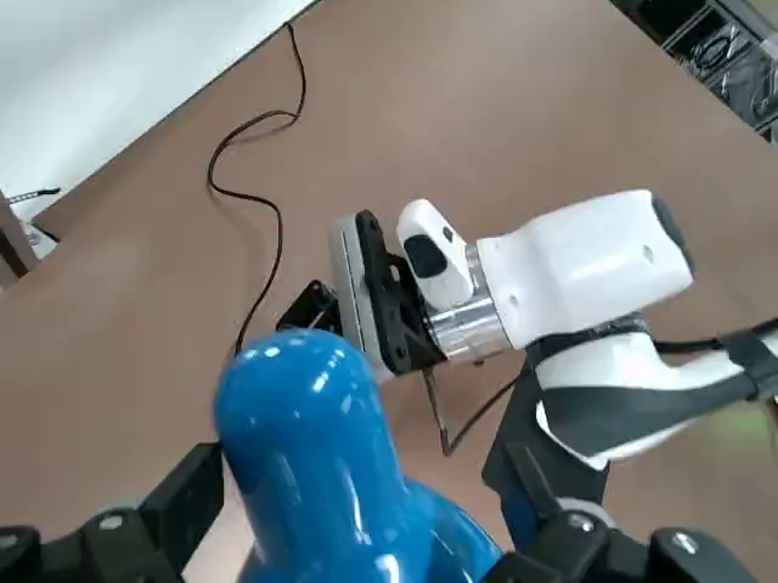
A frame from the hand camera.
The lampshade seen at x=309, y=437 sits 1.5 inches from the gripper's fingertips.
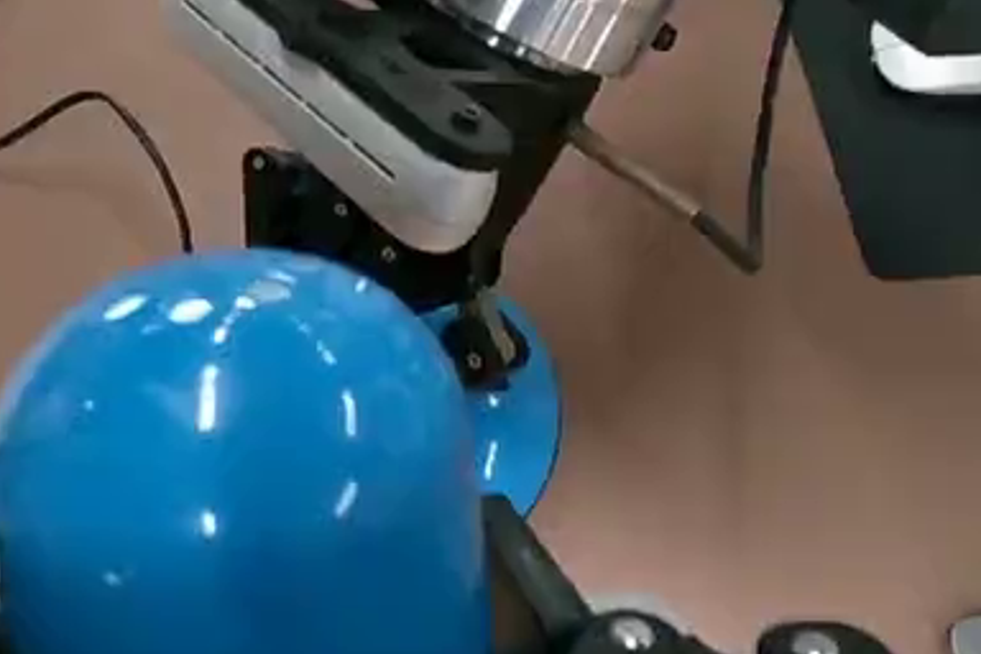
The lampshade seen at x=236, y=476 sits 2.6 inches from the gripper's fingertips.
